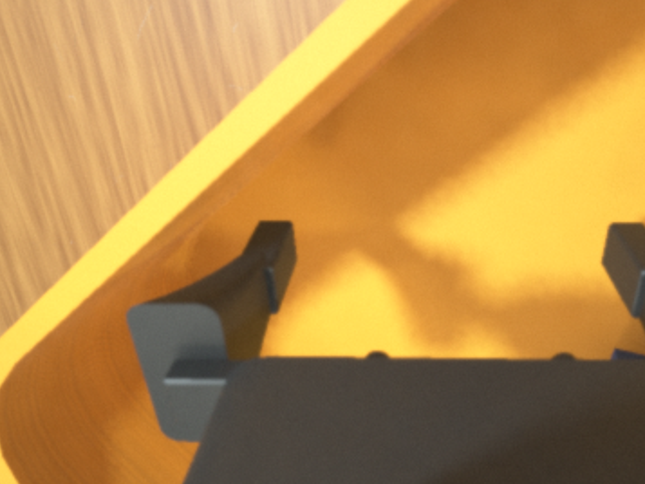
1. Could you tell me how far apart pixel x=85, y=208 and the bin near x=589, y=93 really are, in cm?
20.1 centimeters
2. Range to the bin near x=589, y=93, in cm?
14.0 centimeters
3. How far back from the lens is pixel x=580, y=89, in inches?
5.5 inches
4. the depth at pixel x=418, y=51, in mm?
152 millimeters
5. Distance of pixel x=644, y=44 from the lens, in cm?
12.9 centimeters
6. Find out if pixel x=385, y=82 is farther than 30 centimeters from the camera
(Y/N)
N
